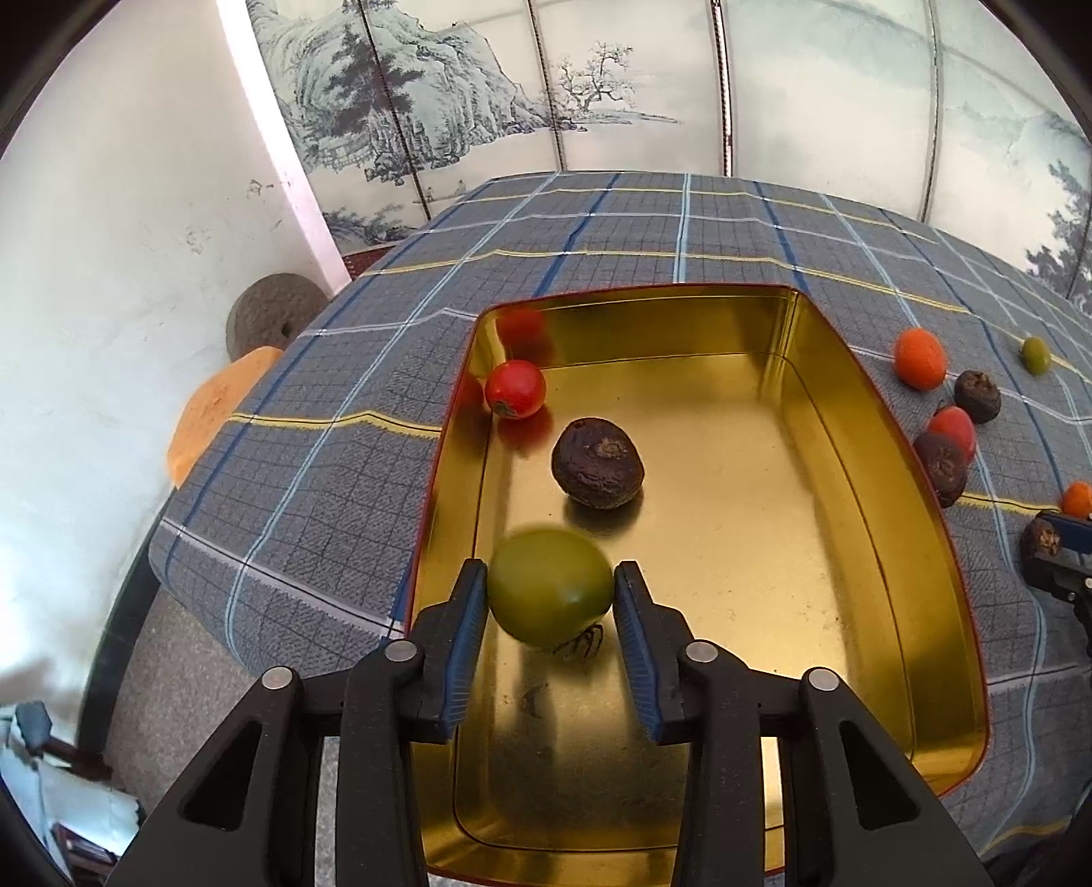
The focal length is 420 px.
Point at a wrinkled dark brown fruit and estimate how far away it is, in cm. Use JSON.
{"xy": [598, 462], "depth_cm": 16.4}
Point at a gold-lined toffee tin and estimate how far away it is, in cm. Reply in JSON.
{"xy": [888, 437], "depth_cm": 12.5}
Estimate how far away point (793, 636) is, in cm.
13.0
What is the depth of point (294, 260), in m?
1.308
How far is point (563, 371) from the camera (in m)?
0.238
